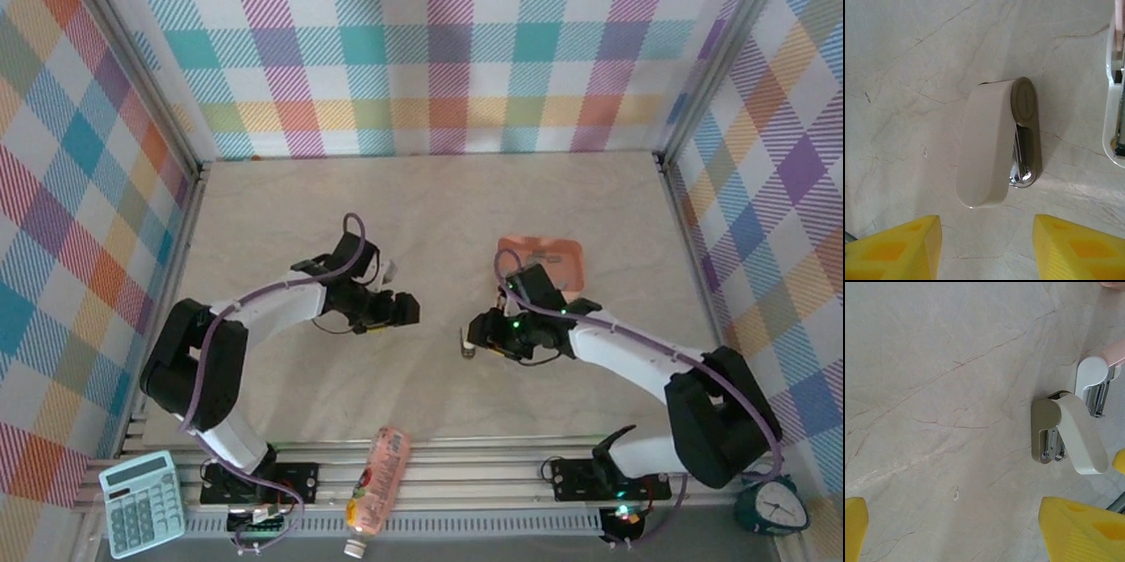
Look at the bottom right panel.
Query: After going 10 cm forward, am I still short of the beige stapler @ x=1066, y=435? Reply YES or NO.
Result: NO
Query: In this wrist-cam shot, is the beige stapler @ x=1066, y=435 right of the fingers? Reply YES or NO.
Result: YES
